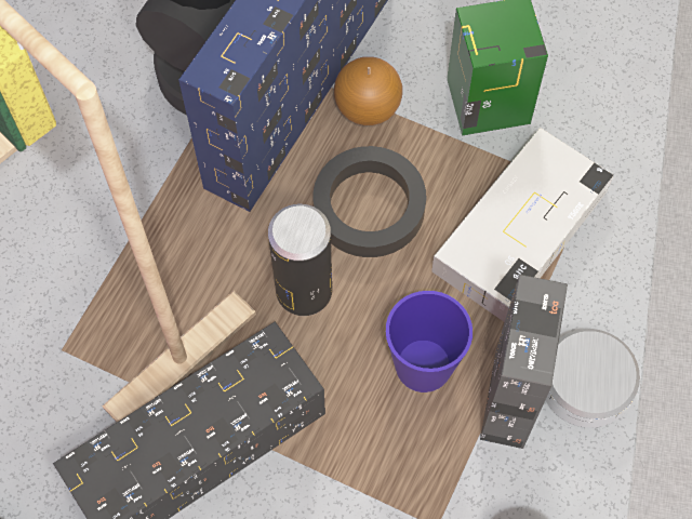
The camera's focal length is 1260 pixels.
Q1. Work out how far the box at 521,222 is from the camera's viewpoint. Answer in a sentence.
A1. The depth is 117 cm.

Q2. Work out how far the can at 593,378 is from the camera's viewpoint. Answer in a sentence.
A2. The depth is 111 cm.

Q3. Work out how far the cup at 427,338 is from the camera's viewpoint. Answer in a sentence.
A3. The depth is 116 cm.

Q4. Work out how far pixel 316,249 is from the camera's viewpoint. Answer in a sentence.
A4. The depth is 106 cm.

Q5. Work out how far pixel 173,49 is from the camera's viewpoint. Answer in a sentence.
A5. The depth is 118 cm.

